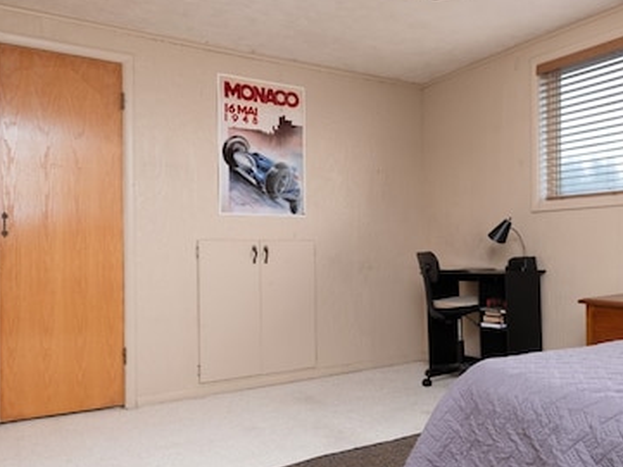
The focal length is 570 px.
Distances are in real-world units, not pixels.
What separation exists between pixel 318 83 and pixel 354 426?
2636 millimetres

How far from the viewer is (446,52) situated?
410cm

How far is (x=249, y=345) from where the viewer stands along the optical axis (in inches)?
165

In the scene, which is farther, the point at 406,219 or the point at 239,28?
the point at 406,219

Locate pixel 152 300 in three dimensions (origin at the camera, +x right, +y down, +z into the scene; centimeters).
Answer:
(-102, 45, 395)

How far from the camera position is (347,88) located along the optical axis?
461cm

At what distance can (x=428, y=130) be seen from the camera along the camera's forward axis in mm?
4877

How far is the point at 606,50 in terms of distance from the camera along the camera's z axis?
3.24m

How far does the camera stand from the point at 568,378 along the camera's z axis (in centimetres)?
120

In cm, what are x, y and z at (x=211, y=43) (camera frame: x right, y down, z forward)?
(-66, -131, 409)

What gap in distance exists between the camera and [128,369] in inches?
152

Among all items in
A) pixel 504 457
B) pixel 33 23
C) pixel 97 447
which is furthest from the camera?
pixel 33 23

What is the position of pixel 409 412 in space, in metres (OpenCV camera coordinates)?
(0.60, 1.08, 3.33)

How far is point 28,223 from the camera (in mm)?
3665

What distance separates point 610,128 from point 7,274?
371 centimetres

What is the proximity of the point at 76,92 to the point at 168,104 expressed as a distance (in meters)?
0.53

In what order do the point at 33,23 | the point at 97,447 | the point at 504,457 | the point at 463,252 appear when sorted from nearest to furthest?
1. the point at 504,457
2. the point at 97,447
3. the point at 33,23
4. the point at 463,252

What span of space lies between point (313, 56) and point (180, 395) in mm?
2585

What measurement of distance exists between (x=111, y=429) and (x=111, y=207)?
1.37 meters

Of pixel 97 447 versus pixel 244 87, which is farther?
pixel 244 87

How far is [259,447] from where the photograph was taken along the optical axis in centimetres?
289

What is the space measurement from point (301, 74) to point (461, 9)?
4.81ft
